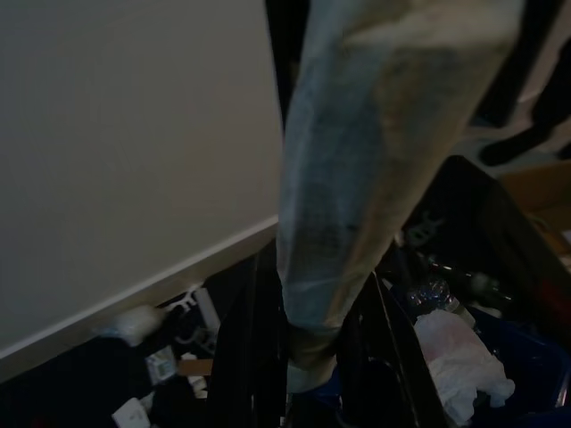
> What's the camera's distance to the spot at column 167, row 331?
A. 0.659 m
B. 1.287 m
A
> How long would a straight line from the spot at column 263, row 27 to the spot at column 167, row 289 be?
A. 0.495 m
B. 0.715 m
A
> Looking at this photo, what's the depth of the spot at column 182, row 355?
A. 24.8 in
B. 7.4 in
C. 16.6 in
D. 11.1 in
A
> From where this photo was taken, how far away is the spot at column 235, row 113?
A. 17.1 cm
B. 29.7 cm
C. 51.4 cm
C
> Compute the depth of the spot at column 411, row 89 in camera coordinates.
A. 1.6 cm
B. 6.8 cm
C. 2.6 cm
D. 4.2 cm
D
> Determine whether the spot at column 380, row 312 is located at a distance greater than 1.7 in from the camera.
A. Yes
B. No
A
